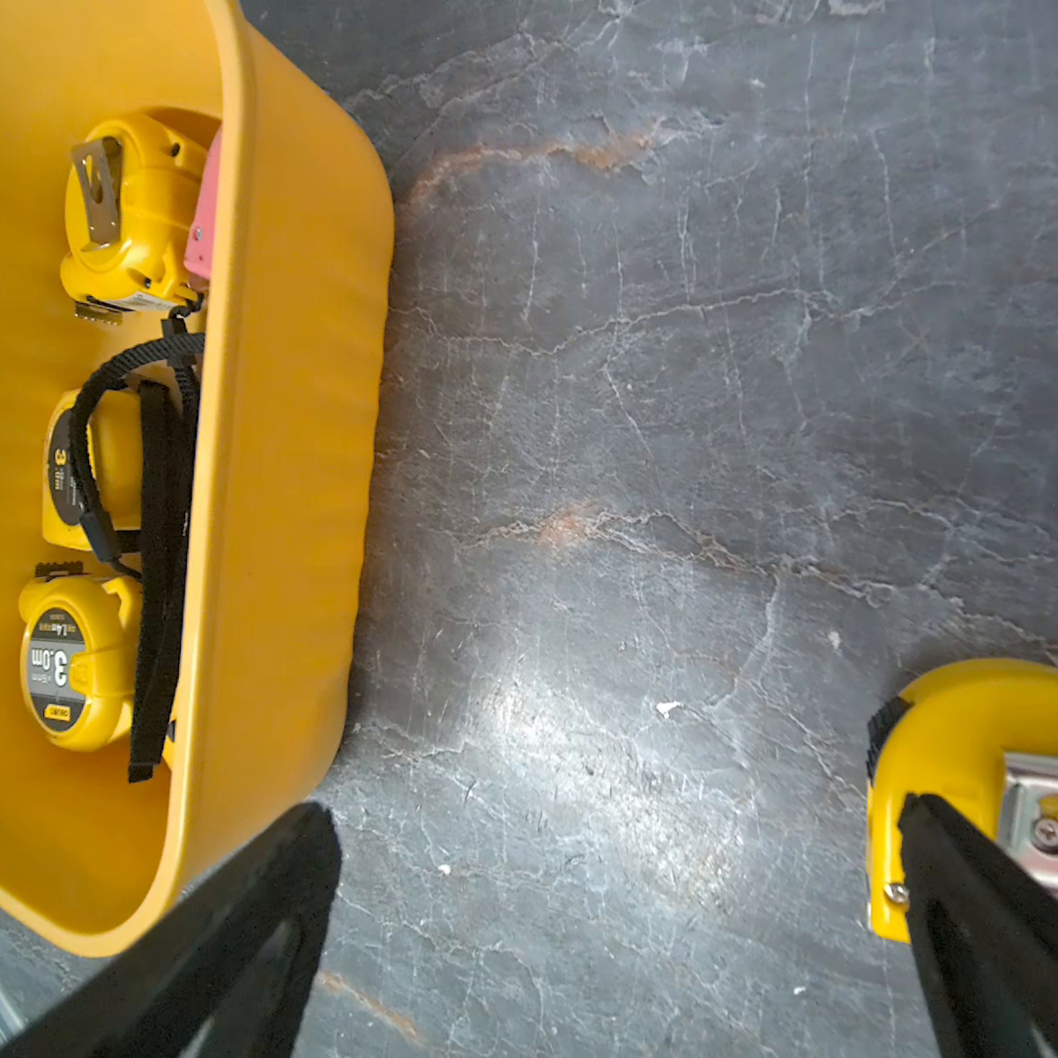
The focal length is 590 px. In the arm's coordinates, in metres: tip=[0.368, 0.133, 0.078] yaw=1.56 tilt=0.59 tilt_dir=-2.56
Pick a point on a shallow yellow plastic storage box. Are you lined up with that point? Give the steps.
Shallow yellow plastic storage box: pixel (74, 846)
Going straight down, the gripper lands at: (705, 717)
Gap right in the picture ≈ -0.190 m
Gap up in the picture ≈ -0.047 m
Picture right, in the arm's axes = (cos(yaw), sin(yaw)) = (cos(1.56), sin(1.56)) = (0.011, 1.000)
Picture up, in the arm's axes = (-sin(yaw), cos(yaw)) = (-1.000, 0.011)
Move = gap right × picture right + gap up × picture up = -0.190 × (0.011, 1.000) + (-0.047) × (-1.000, 0.011) = (0.045, -0.191) m
Target = tip + move = (0.368, 0.133) + (0.045, -0.191) = (0.413, -0.058) m
Length of the move = √(0.045² + (-0.191)²) = 0.196 m
Lined up (within 0.02 m)? 0.196 ≥ 0.02, so no
